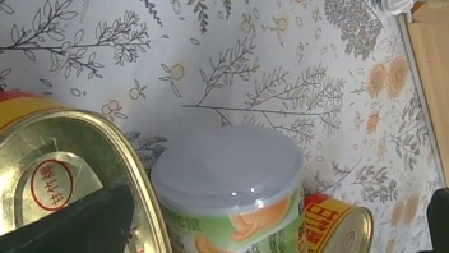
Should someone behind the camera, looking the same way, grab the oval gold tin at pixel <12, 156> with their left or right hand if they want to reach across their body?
Right.

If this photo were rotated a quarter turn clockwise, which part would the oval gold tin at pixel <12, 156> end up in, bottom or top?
Top.

